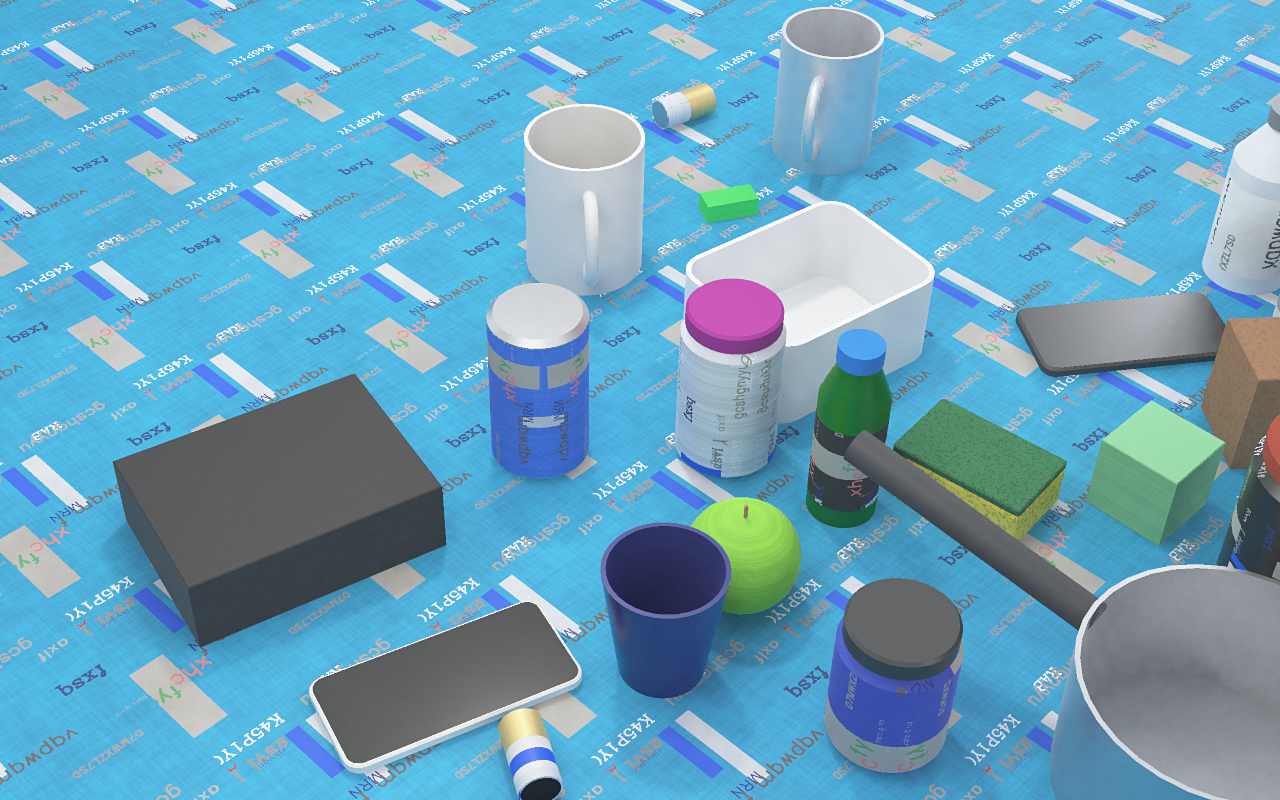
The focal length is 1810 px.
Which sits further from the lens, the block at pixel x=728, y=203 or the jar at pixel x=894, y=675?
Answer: Ranking the jar at pixel x=894, y=675 and the block at pixel x=728, y=203 by depth, the farther comes out as the block.
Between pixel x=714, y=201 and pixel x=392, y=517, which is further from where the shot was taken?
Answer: Between pixel x=392, y=517 and pixel x=714, y=201, the more distant from the lens is pixel x=714, y=201.
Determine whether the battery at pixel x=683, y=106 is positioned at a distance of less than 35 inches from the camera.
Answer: no
